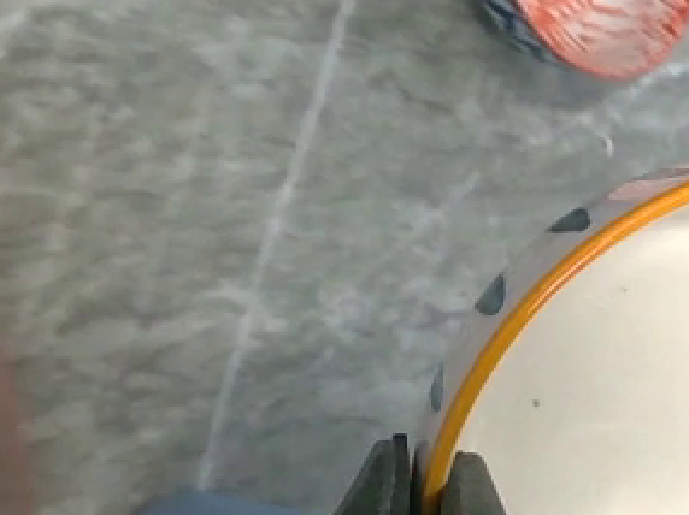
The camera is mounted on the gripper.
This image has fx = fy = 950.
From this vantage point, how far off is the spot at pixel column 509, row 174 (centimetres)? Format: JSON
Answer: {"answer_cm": 43.5}
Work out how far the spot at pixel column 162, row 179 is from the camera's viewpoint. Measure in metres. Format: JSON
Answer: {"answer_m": 0.358}
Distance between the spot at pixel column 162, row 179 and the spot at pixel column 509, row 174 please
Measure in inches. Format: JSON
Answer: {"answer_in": 6.3}
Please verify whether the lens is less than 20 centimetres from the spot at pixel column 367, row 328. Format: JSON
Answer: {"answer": false}
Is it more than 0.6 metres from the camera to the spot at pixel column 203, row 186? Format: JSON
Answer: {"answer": false}
